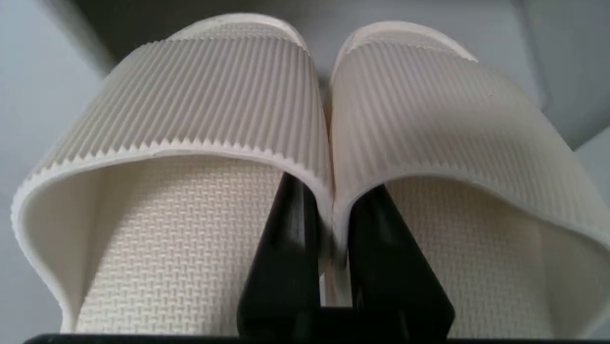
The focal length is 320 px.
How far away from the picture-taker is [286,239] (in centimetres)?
7.9

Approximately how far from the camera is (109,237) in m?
0.119

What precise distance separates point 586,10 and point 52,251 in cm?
29.9

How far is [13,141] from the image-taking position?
231 mm

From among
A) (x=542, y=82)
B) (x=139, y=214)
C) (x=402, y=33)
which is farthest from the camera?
(x=542, y=82)

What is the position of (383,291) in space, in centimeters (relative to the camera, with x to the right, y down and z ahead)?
(1.7, 2.6, 7.0)

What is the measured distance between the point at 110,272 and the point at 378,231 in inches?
3.82

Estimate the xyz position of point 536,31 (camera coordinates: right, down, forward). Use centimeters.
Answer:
(17.5, -10.6, 23.9)

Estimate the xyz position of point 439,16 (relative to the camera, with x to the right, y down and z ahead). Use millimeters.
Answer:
(106, -124, 251)

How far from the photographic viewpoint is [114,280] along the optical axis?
11.2 cm

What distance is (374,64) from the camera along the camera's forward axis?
0.389 feet

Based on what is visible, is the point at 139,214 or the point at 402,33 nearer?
the point at 139,214

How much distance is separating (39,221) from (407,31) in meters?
0.170

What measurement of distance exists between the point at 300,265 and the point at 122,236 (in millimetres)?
78

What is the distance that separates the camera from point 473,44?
0.245m

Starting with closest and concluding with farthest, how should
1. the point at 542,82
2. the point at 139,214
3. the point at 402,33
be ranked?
the point at 139,214 → the point at 402,33 → the point at 542,82

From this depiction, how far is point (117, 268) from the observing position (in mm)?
113

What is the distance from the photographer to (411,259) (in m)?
0.075

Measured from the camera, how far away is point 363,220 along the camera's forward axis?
0.083 meters

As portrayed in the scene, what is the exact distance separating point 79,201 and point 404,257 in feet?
0.366

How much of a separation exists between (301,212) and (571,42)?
231mm

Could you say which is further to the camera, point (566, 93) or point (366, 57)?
point (566, 93)
